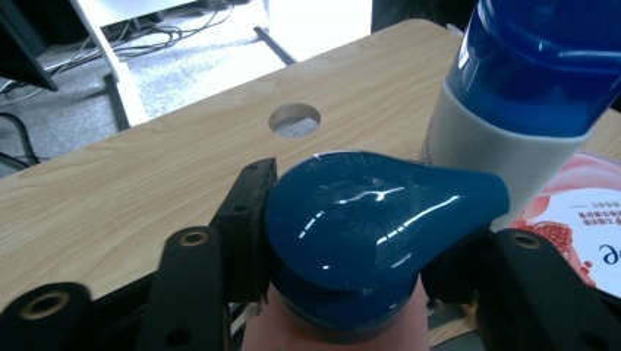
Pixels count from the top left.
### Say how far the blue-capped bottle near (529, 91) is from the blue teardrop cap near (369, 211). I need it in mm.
45

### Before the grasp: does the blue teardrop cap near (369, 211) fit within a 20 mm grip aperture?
no

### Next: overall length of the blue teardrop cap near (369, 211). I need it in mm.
53

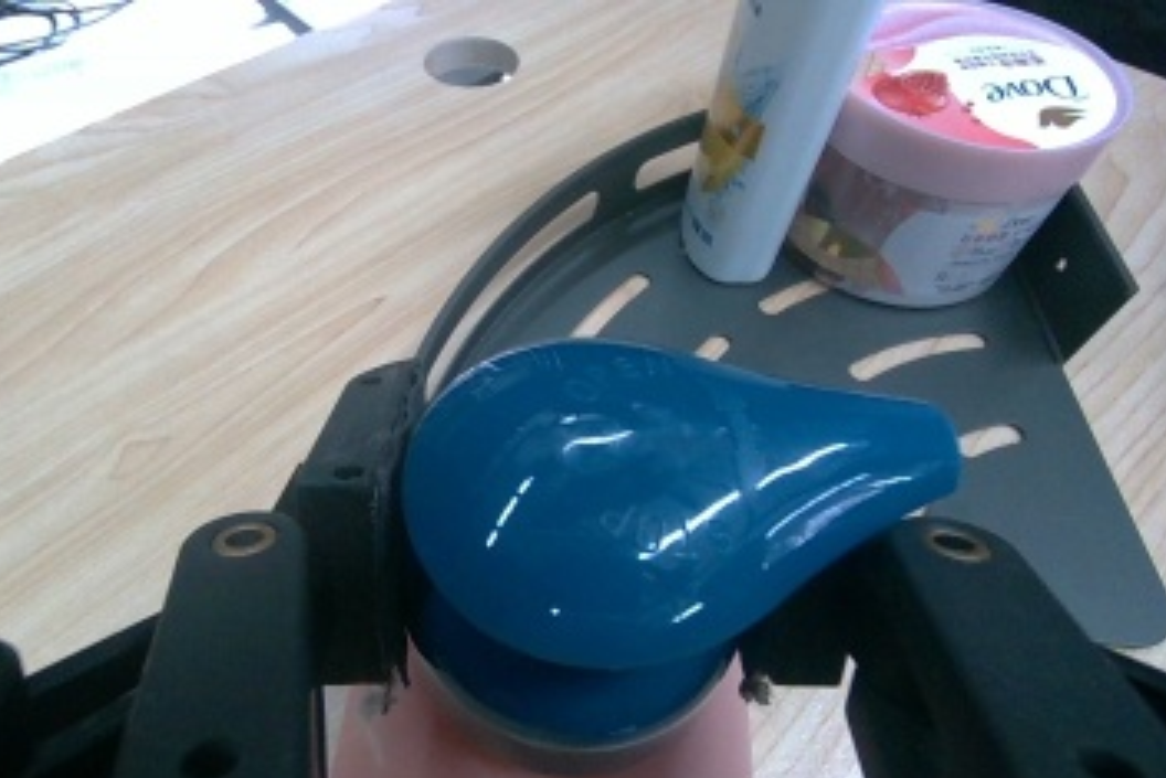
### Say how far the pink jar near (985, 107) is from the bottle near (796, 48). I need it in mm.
73

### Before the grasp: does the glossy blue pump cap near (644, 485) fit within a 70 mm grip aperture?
yes

